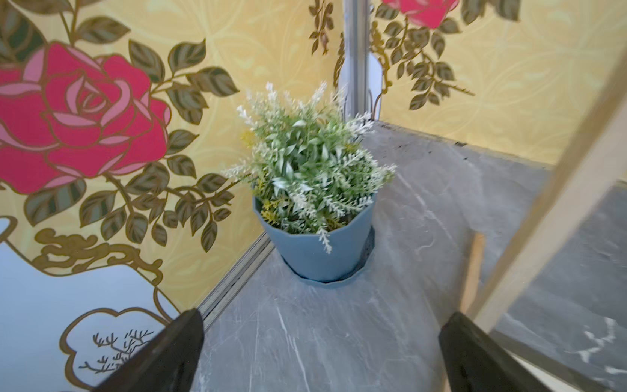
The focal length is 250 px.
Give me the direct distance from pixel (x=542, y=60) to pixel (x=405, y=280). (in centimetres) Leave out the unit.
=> 35.6
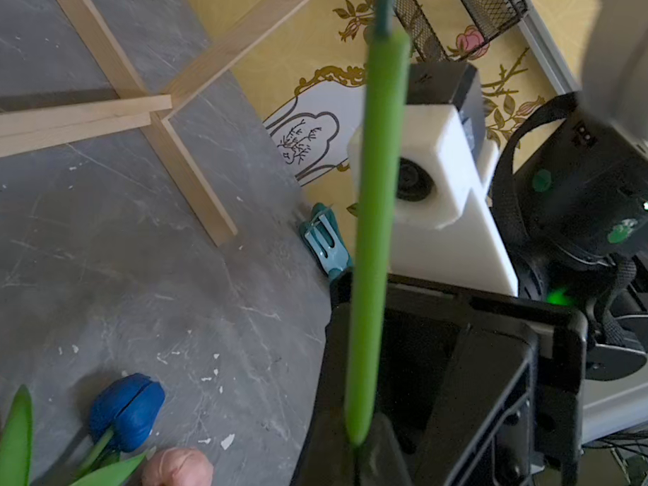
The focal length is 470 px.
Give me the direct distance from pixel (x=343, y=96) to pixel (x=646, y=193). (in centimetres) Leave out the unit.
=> 60.1
